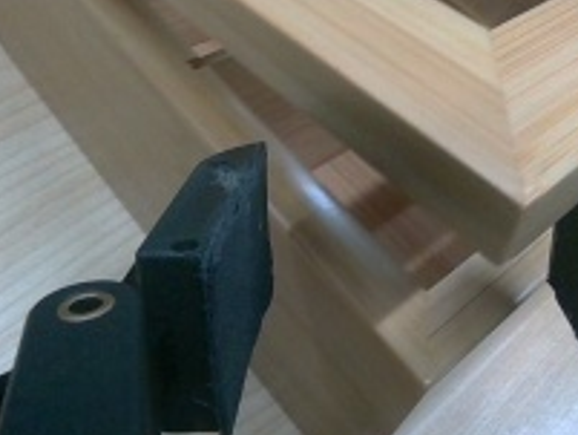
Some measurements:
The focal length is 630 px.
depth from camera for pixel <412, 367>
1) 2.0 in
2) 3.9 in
2
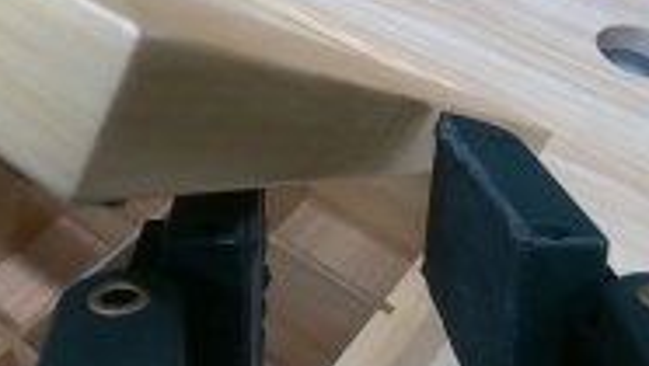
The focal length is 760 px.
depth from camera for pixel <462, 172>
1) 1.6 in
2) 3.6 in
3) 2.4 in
2
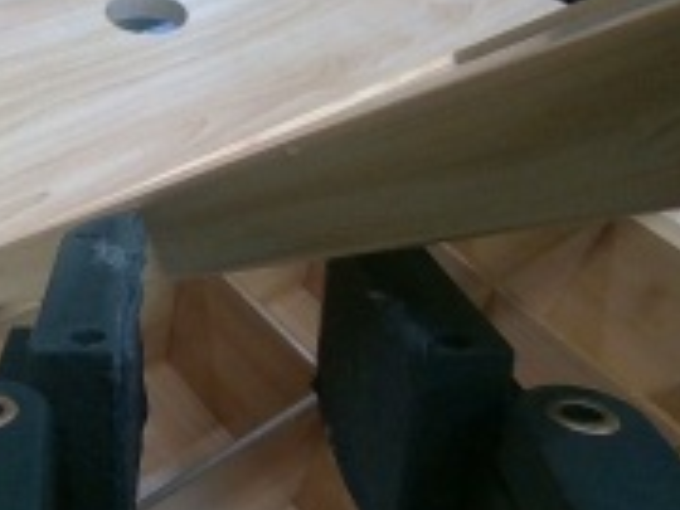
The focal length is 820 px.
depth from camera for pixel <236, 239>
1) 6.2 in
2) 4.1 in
2
